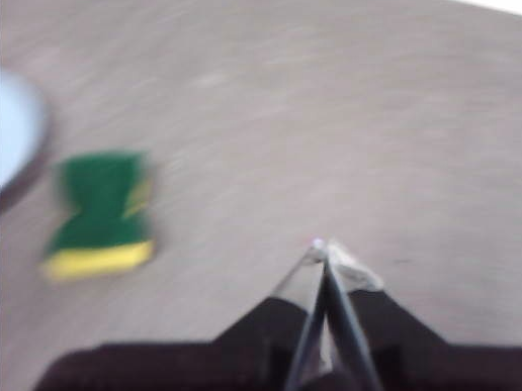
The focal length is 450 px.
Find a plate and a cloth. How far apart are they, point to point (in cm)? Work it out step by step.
Plate: at (13, 138), depth ≈ 41.6 cm
Cloth: at (101, 212), depth ≈ 36.1 cm
Gap across the image ≈ 12.3 cm
Depth gap = 41.6 − 36.1 = 5.5 cm
Total distance = √(gap across the image² + depth gap²) = √(12.3² + 5.5²) = 13.5 cm
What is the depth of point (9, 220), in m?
0.379
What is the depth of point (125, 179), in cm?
38.8
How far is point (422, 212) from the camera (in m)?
0.468
